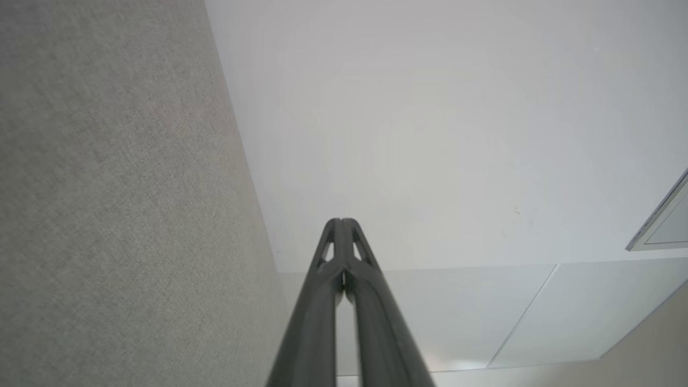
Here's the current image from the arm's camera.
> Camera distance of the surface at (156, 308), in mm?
Somewhere near 193 mm.
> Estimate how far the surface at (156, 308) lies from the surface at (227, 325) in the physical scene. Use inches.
About 5.2 in apart.
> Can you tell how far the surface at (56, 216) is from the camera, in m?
The camera is 0.126 m from the surface at (56, 216).
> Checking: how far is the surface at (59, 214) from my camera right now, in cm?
The surface at (59, 214) sits about 12.8 cm away.
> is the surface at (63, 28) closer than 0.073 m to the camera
nope
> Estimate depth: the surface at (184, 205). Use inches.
The surface at (184, 205) sits about 9.2 in away.
